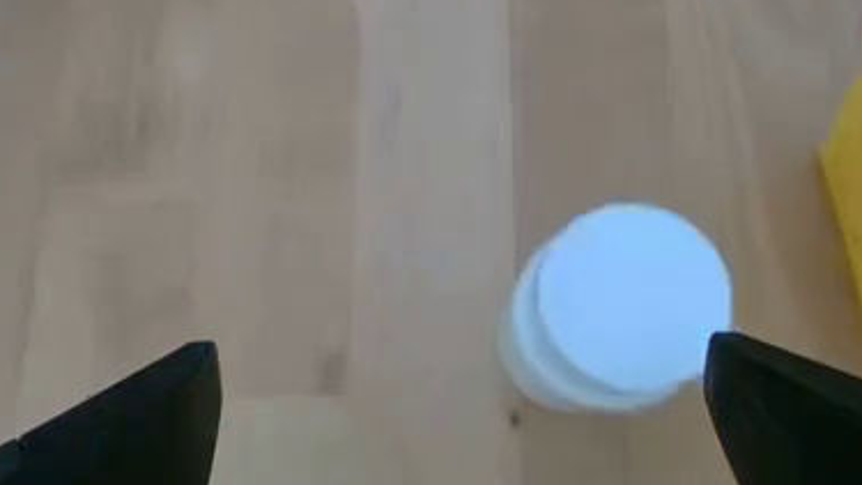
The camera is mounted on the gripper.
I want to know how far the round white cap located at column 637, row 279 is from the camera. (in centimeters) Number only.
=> 13.1
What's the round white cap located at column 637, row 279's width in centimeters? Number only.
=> 3.3
